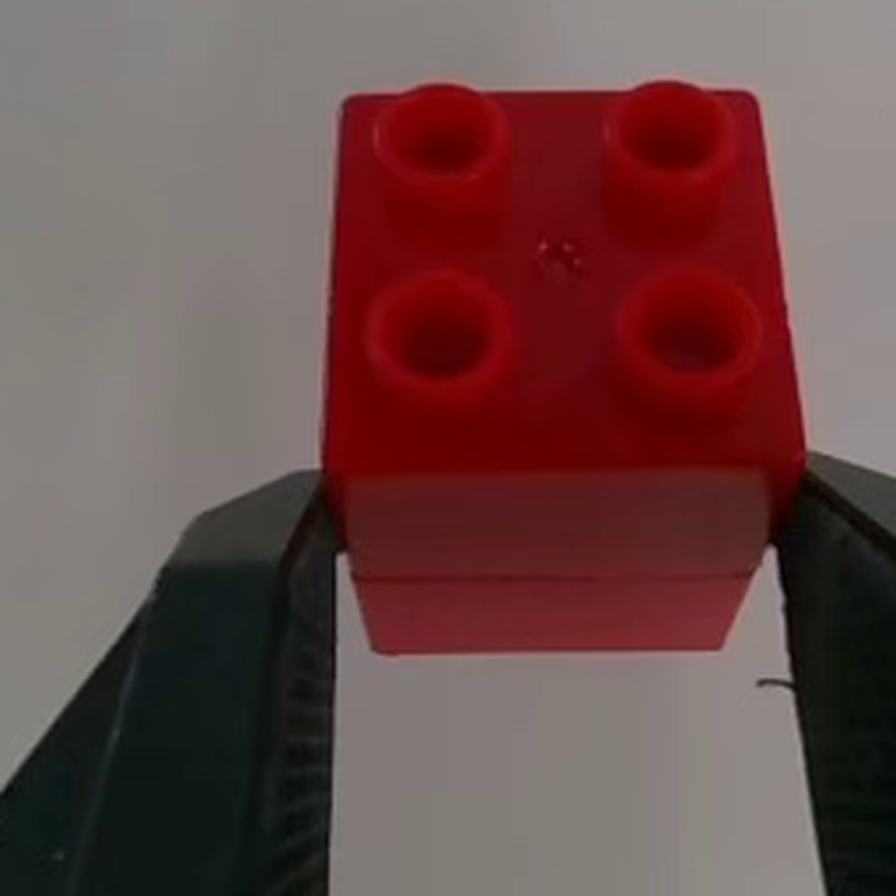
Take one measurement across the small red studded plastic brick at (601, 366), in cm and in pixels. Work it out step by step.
Real size ≈ 3.1 cm
Edge pixels: (325, 371), (794, 364)
Size in the image = √((794 - 325)² + (371 - 364)²) = 469 px
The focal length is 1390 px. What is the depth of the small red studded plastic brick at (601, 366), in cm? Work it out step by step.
Depth = focal length · real size / size in the image = 1390 · 3.1 / 469 = 9.2 cm
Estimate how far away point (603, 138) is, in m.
0.10
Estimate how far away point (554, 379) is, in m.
0.09
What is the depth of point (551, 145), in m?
0.10
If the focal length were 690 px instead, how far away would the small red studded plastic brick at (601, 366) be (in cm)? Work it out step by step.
Depth = focal length · real size / size in the image = 690 · 3.1 / 469 = 4.6 cm
